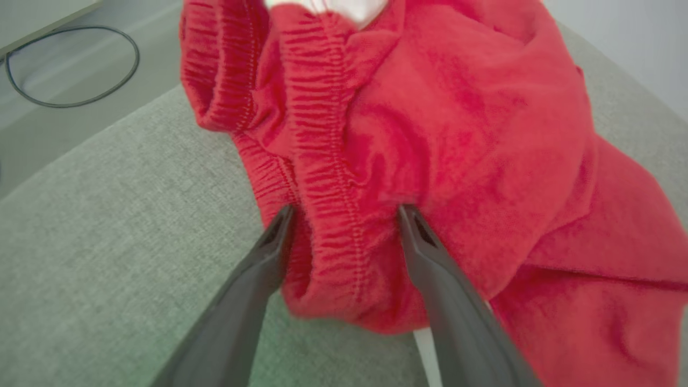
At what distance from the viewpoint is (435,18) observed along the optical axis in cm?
11.5

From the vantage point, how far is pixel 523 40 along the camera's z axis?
0.380 ft

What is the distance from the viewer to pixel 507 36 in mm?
114

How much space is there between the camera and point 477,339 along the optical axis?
0.057 metres

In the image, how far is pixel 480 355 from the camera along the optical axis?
5.5 cm

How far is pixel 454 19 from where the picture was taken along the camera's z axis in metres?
0.115

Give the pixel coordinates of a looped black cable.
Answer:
(70, 65)

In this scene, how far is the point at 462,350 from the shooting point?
0.058 metres

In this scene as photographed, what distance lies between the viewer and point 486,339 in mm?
57
